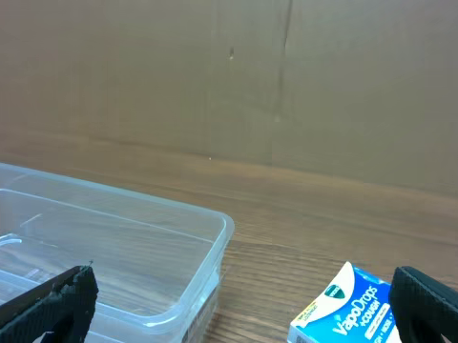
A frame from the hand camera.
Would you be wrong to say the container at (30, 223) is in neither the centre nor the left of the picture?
yes
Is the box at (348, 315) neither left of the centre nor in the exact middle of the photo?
yes
